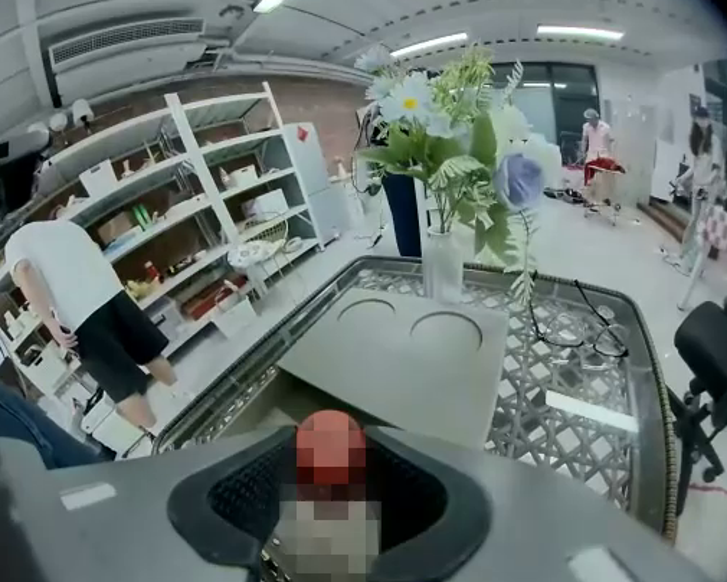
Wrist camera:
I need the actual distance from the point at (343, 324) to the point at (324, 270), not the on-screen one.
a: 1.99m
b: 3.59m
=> a: 1.99m
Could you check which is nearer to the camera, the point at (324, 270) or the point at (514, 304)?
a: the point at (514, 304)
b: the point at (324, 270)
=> a: the point at (514, 304)
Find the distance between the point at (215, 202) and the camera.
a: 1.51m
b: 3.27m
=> a: 1.51m
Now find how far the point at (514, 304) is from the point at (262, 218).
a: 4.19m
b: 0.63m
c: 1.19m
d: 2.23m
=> d: 2.23m
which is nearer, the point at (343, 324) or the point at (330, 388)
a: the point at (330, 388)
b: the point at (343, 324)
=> a: the point at (330, 388)
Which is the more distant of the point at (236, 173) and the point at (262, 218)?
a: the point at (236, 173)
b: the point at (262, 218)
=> b: the point at (262, 218)
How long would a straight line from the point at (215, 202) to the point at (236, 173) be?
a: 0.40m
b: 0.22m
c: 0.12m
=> a: 0.40m
